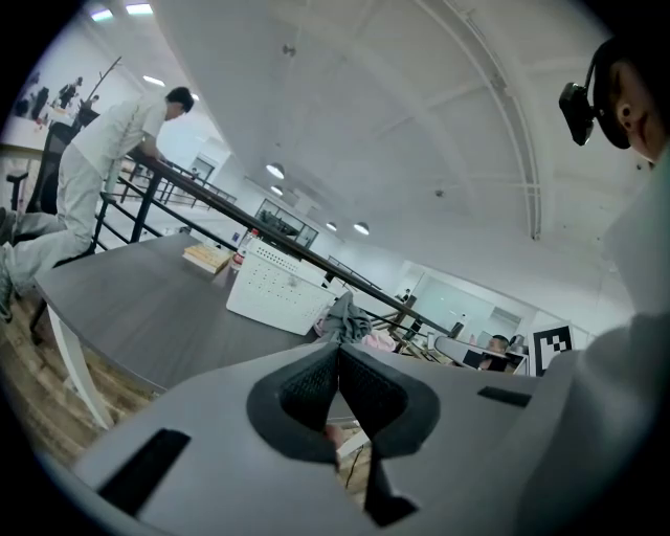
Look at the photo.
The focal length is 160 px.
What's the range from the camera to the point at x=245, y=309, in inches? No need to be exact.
Roughly 18 inches.
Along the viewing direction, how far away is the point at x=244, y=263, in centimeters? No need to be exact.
Roughly 42 centimeters.
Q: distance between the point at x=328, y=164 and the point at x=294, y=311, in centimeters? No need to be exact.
Roughly 485 centimeters.
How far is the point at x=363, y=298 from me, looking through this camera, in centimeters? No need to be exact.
Roughly 324 centimeters.
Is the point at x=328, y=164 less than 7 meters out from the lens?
Yes.
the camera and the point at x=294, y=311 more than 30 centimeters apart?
Yes.
